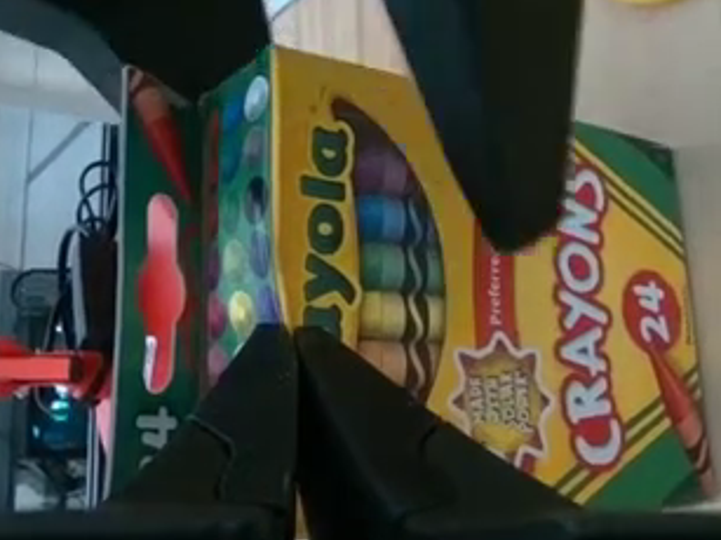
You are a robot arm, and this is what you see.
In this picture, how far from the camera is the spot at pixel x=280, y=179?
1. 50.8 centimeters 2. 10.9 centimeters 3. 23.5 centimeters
2
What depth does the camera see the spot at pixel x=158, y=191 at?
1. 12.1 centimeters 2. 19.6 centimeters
1
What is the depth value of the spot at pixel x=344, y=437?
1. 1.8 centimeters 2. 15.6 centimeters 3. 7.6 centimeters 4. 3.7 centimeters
3
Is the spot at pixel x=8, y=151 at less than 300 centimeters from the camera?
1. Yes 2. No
2
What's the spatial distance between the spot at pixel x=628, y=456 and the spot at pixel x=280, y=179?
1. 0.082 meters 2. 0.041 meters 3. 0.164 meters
1
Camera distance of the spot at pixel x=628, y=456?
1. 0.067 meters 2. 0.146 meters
2
